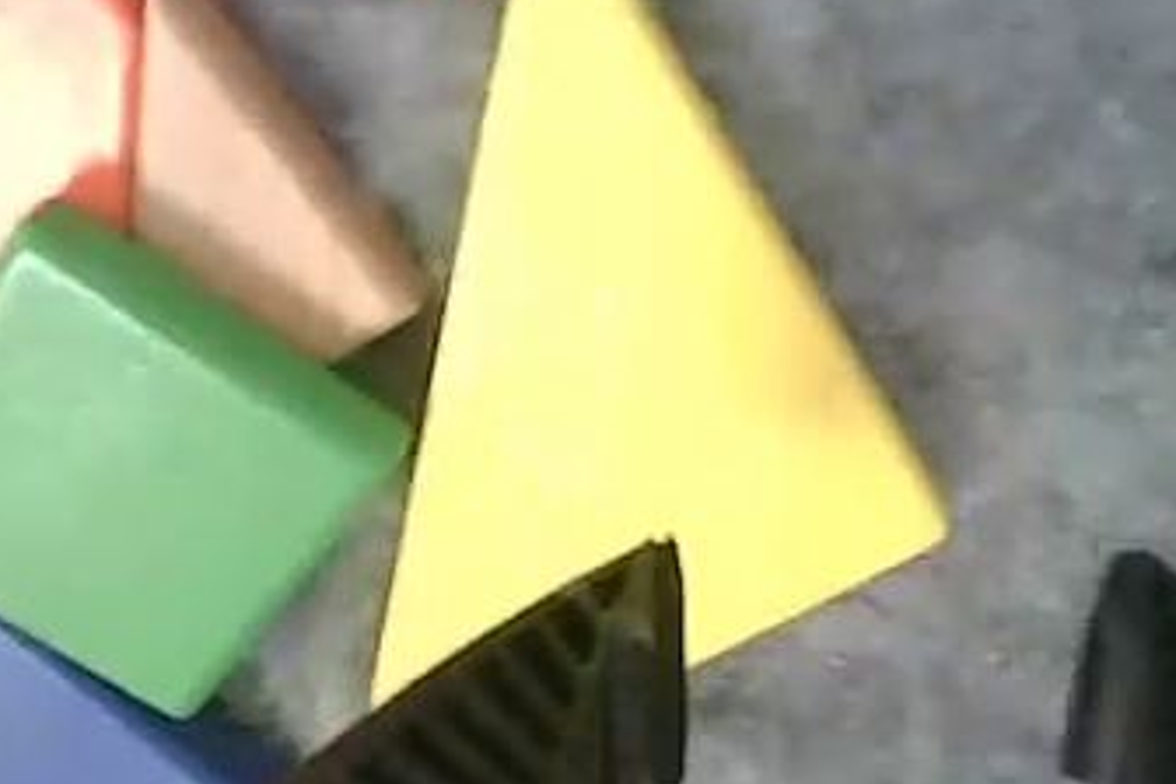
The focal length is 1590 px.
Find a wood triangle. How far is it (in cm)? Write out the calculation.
Location: (246, 194)
Endpoints: (145, 73), (359, 345)
Apparent size = √((359 - 145)² + (345 - 73)²) = 346 px
Actual size ≈ 3.0 cm
Distance = focal length × actual size / apparent size = 1590 × 3.0 / 346 = 13.8 cm
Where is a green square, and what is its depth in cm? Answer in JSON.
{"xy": [127, 467], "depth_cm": 14.4}
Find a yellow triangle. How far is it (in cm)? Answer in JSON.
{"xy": [649, 376], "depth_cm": 15.0}
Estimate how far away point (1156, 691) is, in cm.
10.7
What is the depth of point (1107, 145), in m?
0.141
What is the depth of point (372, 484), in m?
0.146
